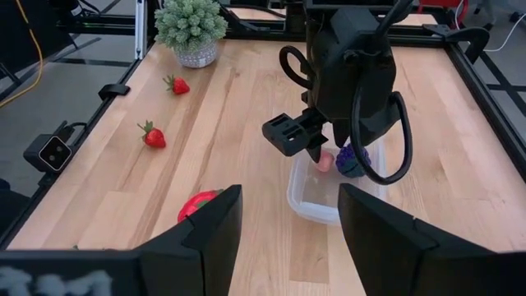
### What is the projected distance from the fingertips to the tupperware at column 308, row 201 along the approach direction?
about 9.4 inches

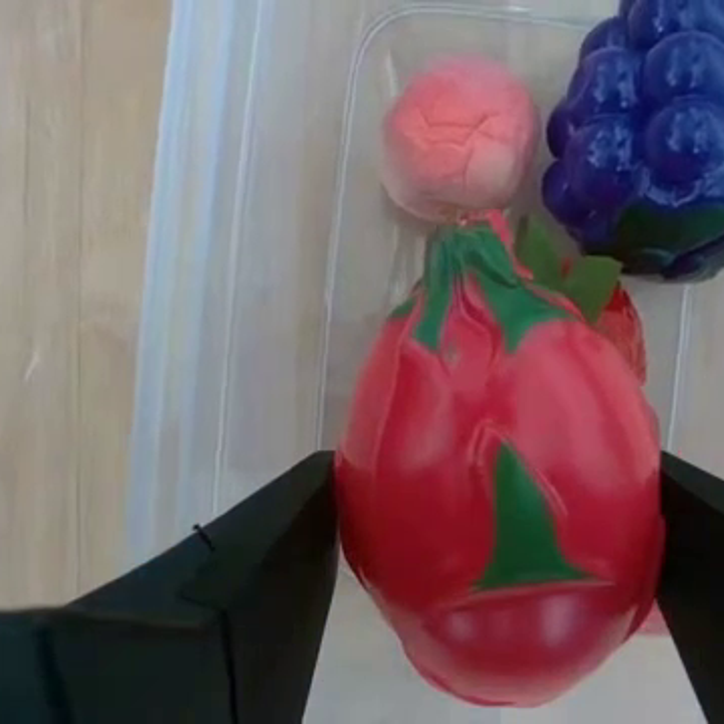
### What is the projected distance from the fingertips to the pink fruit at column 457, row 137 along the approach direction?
about 1.1 inches

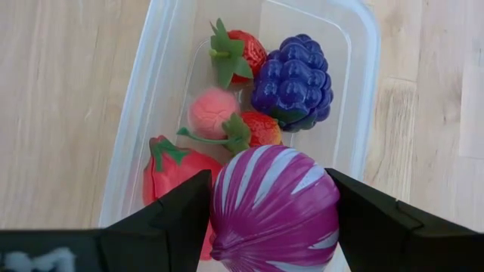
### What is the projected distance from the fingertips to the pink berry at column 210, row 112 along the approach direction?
about 1.5 inches

